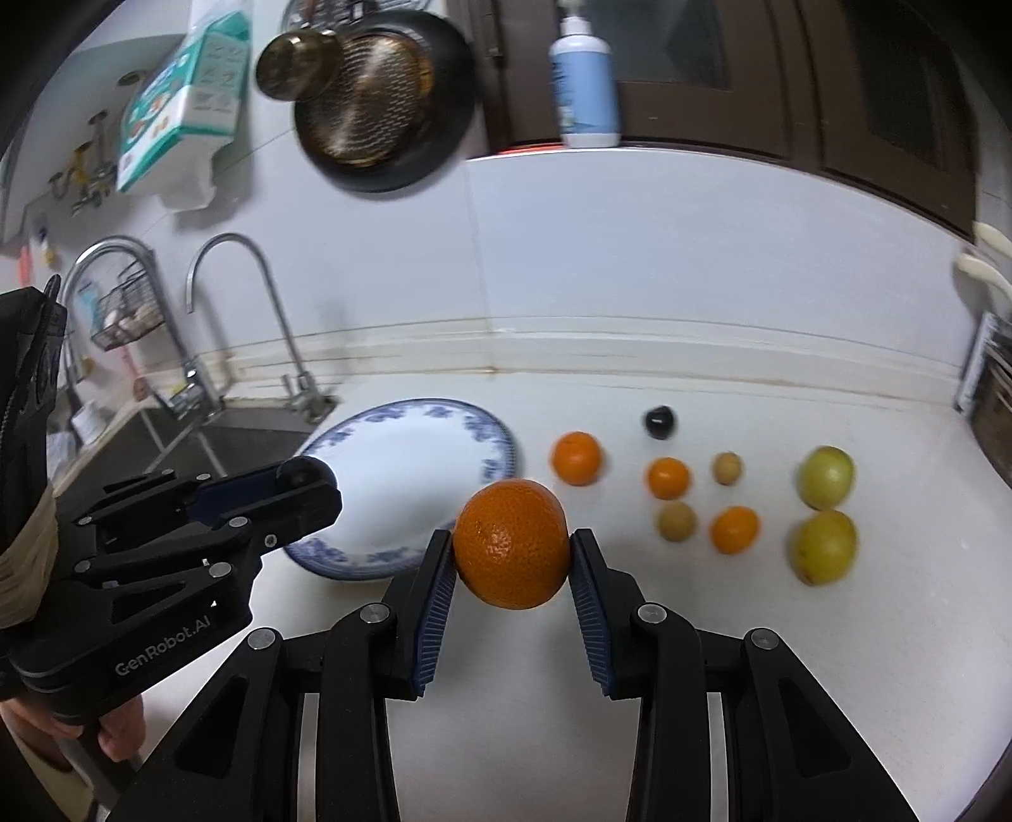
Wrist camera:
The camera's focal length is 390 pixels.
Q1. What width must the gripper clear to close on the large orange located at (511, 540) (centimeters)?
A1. 3.2

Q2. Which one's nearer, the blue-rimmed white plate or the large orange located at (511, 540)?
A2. large orange

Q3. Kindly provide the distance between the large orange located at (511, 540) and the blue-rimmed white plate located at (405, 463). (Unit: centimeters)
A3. 25.2

